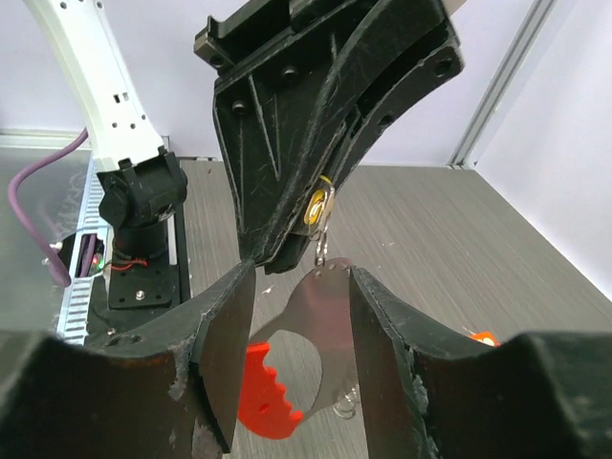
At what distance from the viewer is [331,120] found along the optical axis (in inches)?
5.71

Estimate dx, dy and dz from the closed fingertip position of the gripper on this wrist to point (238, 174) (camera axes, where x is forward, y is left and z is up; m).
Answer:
(0.017, 0.028, 0.042)

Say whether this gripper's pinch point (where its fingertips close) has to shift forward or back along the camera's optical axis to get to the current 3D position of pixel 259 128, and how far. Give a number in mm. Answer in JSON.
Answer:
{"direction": "forward", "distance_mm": 19}

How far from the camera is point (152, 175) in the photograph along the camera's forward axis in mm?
409

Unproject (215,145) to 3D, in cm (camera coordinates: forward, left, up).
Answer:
(75.3, 18.5, 16.8)

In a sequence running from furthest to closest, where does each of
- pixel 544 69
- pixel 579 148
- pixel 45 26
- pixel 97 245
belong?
pixel 544 69 > pixel 579 148 > pixel 97 245 > pixel 45 26

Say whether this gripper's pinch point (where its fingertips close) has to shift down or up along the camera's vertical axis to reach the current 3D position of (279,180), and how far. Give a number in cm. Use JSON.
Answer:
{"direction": "up", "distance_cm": 3.8}

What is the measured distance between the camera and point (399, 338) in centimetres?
7.7

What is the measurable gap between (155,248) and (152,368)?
1.508ft

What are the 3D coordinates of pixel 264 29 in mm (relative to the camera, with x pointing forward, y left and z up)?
(158, 18, 85)

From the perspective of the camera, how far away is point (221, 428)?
0.309 feet

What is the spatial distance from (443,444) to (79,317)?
0.456 meters

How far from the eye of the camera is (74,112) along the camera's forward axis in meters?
0.635

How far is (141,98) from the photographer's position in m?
0.653

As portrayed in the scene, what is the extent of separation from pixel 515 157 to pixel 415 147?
223 millimetres

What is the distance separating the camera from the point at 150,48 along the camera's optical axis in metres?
0.603

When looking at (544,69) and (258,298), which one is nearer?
(258,298)

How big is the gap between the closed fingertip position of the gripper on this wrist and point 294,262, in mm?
14

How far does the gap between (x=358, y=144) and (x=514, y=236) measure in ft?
2.284

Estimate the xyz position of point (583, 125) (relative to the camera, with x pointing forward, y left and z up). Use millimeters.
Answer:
(698, -521, 195)

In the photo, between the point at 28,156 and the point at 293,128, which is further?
the point at 28,156

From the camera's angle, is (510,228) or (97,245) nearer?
(97,245)

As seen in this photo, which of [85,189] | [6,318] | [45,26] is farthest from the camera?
[85,189]

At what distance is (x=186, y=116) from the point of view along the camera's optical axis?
0.697 meters

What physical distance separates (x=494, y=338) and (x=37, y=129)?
801mm

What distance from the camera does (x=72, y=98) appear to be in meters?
0.620

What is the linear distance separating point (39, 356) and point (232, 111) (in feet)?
0.498
